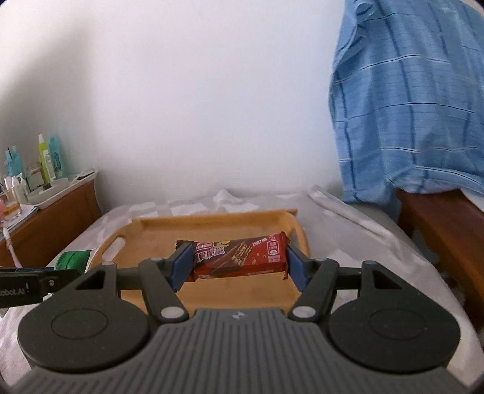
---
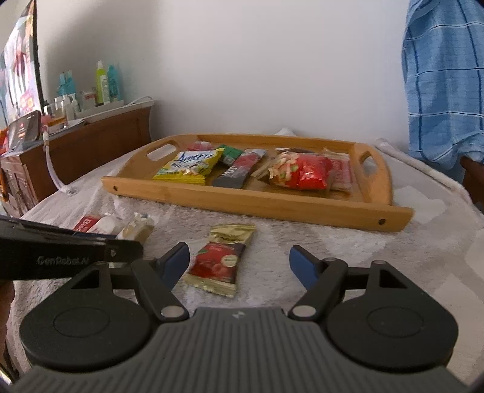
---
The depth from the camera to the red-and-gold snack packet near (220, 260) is 16.4 centimeters.
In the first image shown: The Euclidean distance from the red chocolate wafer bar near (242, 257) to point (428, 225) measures 45.1 centimeters.
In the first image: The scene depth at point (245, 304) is 25.1 centimeters.
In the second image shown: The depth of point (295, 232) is 19.8 centimeters.
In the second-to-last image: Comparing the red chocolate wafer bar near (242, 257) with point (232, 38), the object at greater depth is point (232, 38).
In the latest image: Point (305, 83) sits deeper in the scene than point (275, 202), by 35.0 centimeters.
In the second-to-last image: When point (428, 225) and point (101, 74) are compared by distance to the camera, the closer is point (428, 225).
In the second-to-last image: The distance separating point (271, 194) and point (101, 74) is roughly 72.1 centimeters.
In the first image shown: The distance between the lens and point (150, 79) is 59.3 centimeters.
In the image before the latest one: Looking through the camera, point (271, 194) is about 68.7 centimeters away.
